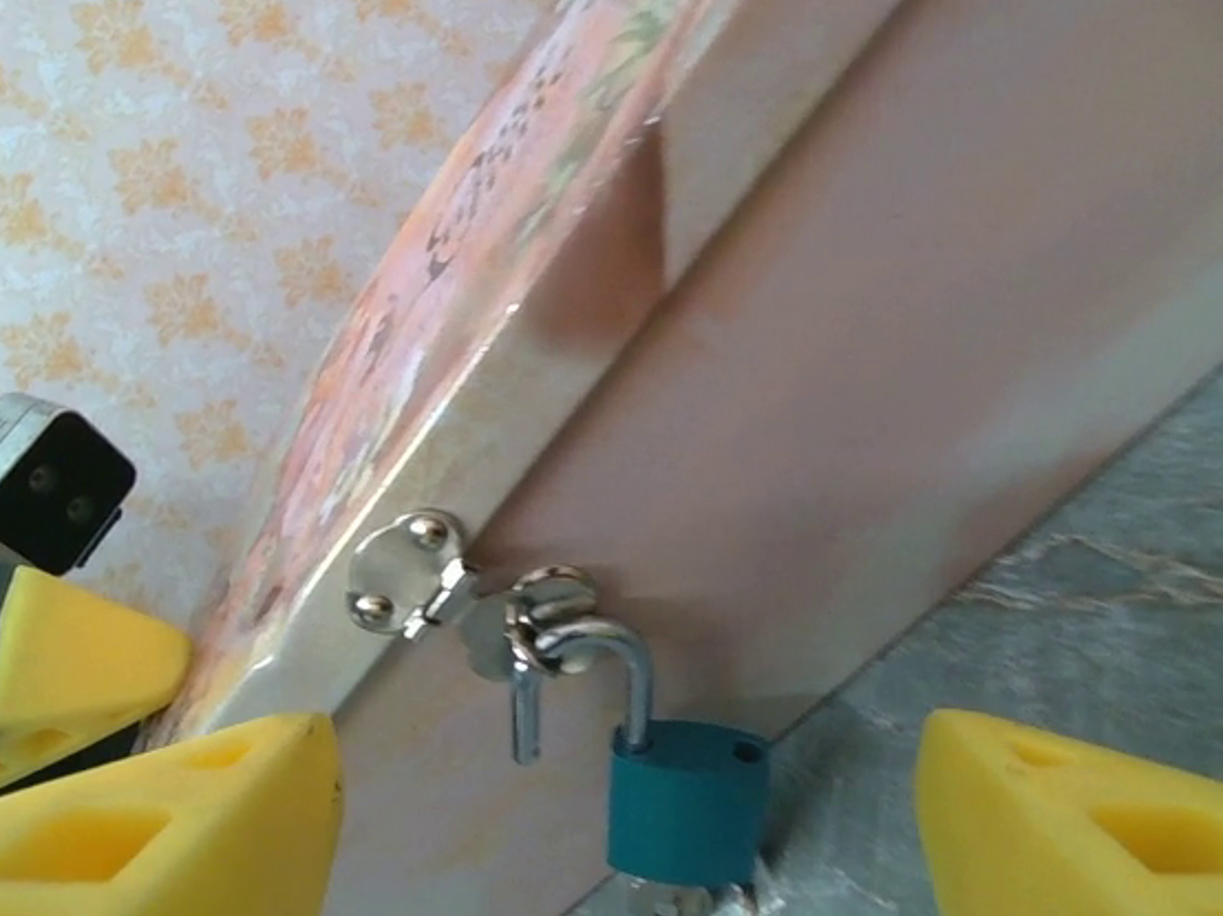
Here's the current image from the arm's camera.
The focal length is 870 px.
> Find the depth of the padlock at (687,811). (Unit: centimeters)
about 12.9 cm
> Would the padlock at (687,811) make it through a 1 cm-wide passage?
no
